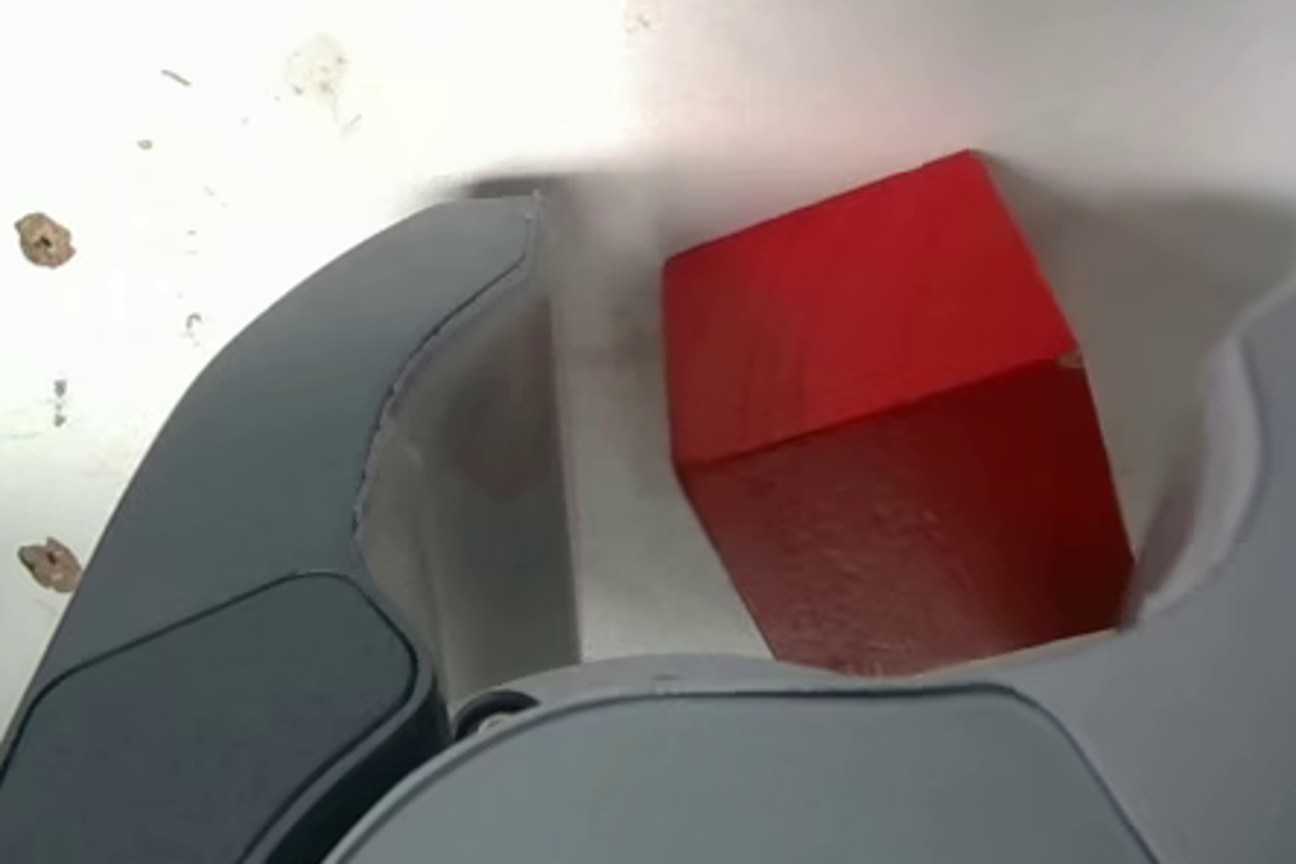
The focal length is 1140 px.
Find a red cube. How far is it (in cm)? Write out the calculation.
Pixel: (888, 456)
Opposite edges: (691, 504), (1085, 373)
Apparent size = sqrt((1085 - 691)**2 + (504 - 373)**2) = 415 px
Actual size ~ 3.9 cm
Depth = focal length * actual size / apparent size = 1140 * 3.9 / 415 = 10.7 cm
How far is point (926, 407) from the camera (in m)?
0.108
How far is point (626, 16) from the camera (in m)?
0.127
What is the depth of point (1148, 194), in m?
0.135
